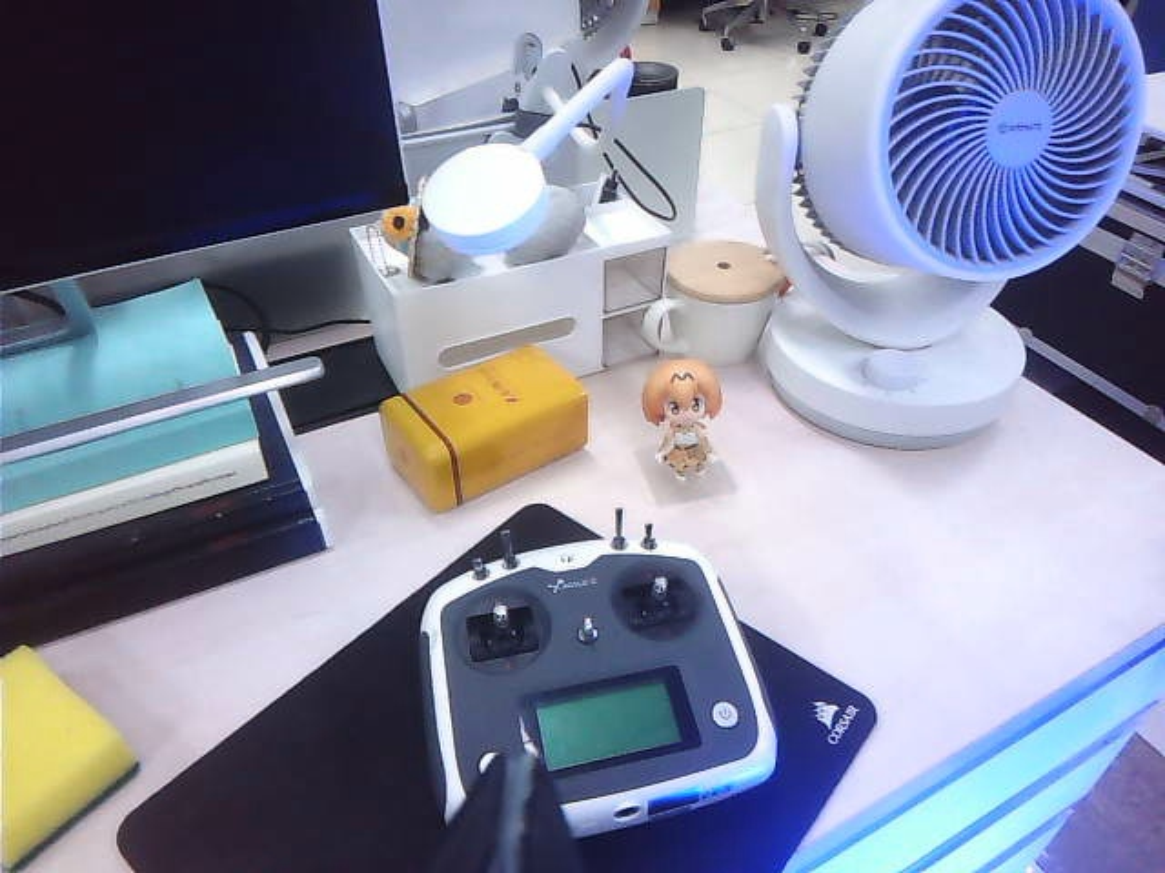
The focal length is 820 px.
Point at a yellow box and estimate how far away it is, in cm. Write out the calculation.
Pixel: (483, 424)
Edges: (392, 465), (582, 387)
Size in the image = √((582 - 392)² + (465 - 387)²) = 205 px
Actual size ≈ 15.3 cm
Depth = focal length × actual size / size in the image = 820 × 15.3 / 205 = 61.2 cm
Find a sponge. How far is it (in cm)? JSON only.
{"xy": [53, 753], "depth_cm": 42.0}
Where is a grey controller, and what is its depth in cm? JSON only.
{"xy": [592, 675], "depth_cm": 43.1}
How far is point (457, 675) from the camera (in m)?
0.431
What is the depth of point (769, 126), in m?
0.600
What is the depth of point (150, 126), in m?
0.474
